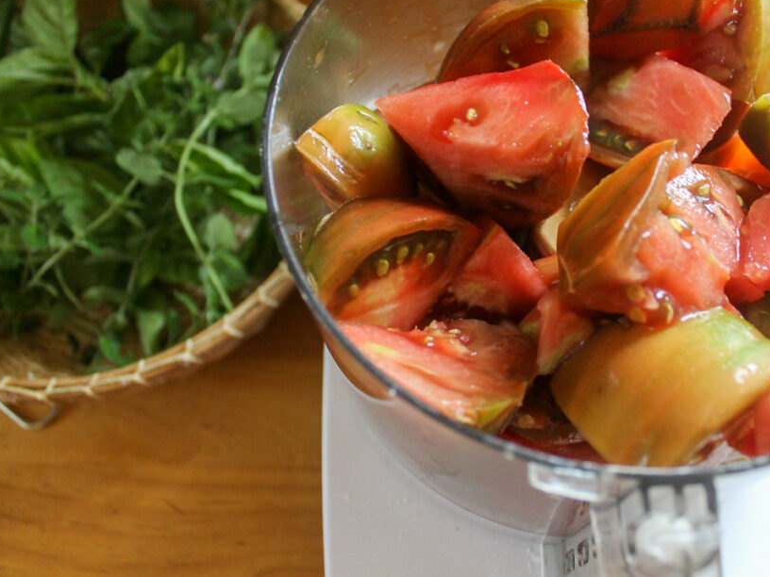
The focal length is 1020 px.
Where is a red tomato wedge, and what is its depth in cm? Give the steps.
Position in the image: (498, 140)
Edge pixels: (378, 107), (585, 157)
Apparent size = √((585 - 378)² + (157 - 107)²) = 213 px
Actual size ≈ 5.1 cm
Depth = focal length · actual size / apparent size = 1020 · 5.1 / 213 = 24.4 cm
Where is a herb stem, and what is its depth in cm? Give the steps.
Position in the image: (185, 214)
Edge pixels: (199, 122), (227, 308)
Apparent size = √((227 - 199)² + (308 - 122)²) = 188 px
Actual size ≈ 6.8 cm
Depth = focal length · actual size / apparent size = 1020 · 6.8 / 188 = 36.9 cm
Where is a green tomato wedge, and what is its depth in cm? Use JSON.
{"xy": [667, 385], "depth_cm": 21.3}
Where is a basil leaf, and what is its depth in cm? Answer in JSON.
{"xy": [52, 13], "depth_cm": 39.5}
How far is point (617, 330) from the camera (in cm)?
22.6
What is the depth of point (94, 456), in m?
0.348
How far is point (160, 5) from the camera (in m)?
0.434
